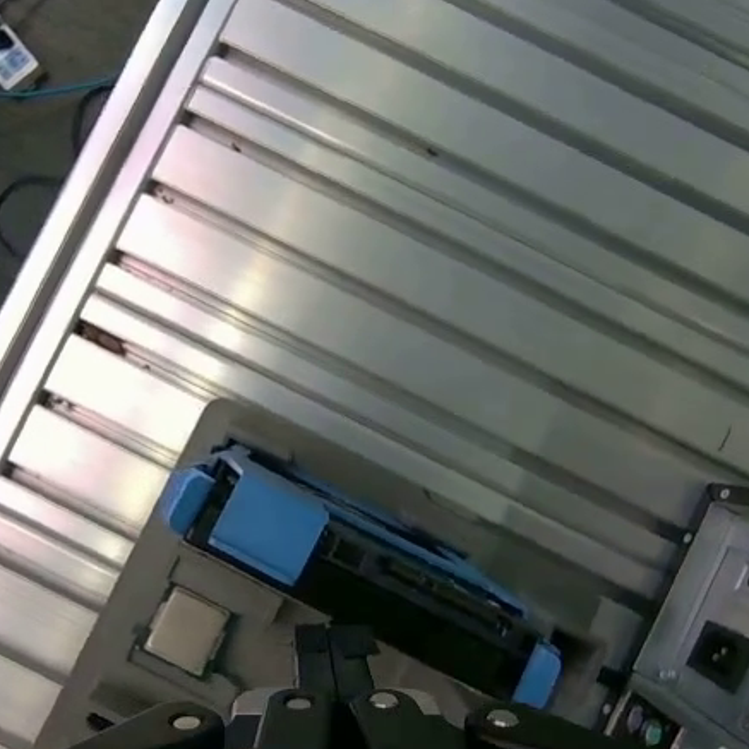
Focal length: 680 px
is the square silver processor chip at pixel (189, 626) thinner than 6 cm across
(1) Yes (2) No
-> (1) Yes
